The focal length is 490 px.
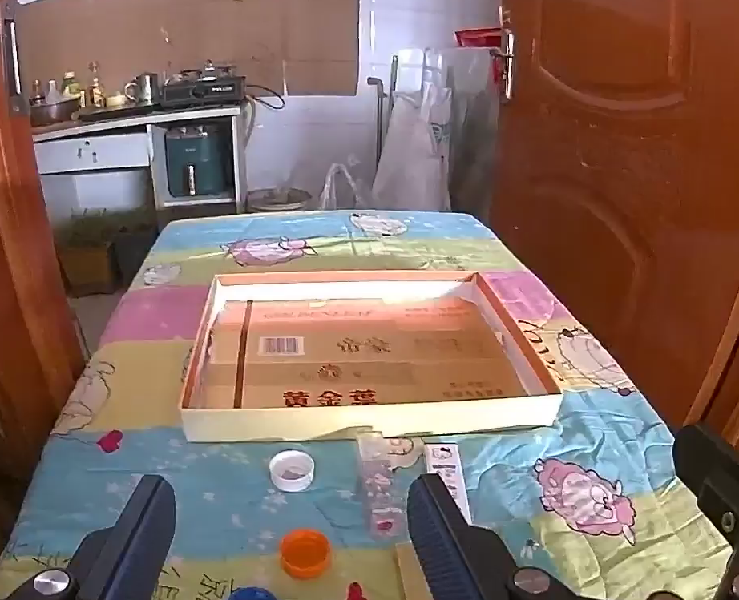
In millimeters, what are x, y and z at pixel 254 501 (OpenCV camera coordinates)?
(-75, 134, 303)

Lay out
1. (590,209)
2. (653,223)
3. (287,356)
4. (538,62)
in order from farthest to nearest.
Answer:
(538,62)
(590,209)
(653,223)
(287,356)

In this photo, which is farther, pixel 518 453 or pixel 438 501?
pixel 518 453

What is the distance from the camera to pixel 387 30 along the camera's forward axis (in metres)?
2.09

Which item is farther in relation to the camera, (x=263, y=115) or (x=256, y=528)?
(x=263, y=115)

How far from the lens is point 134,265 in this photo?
6.284 ft

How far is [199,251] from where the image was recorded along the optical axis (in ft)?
2.23

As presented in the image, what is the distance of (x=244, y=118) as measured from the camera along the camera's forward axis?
1.81 m

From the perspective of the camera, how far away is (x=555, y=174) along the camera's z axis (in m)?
1.01

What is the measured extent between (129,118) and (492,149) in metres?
1.34

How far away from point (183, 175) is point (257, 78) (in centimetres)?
62.9

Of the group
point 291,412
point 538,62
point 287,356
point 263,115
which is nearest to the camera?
point 291,412

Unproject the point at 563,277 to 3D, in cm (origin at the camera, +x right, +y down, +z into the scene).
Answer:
(42.2, -5.6, 100.8)

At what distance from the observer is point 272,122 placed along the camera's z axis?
6.987ft

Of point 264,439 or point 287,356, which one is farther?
point 287,356

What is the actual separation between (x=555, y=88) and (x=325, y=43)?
4.765 ft

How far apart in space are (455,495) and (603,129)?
787 mm

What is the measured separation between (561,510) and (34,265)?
0.45m

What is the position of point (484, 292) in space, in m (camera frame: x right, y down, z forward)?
(0.130, -0.010, 0.547)

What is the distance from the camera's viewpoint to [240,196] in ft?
6.18

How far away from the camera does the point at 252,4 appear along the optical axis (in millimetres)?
1920

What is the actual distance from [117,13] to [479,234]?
6.772 feet

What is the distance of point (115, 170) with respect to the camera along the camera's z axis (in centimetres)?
194.4
